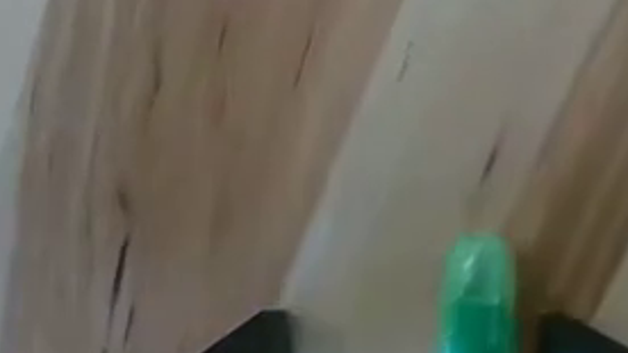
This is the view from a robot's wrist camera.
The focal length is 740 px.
(1) Work out how far the spot at 597,176 is from the camera's viewpoint. [cm] Round it. Tell me briefly.
Solution: The depth at the spot at 597,176 is 10cm.
(2) distance camera the spot at 497,33
[cm] Round it. Answer in a sentence.
Solution: Looking through the camera, the spot at 497,33 is about 10cm away.
(3) What's the camera depth reading for the spot at 208,206? [cm] Round it. Answer in a sentence.
Solution: In this image, the depth of the spot at 208,206 is roughly 10cm.
(4) Range to the spot at 401,78? [cm] Round it. Answer in a sentence.
Solution: By my estimate, the spot at 401,78 is 10cm from the camera.
(5) How far away from the viewer does the spot at 296,105 sit? [cm] Round it. Tell me briefly.
Solution: The spot at 296,105 sits 10cm from the camera.
(6) camera to the spot at 160,294 distance pls
[cm] Round it. Tell me briefly.
Solution: The depth at the spot at 160,294 is 11cm.
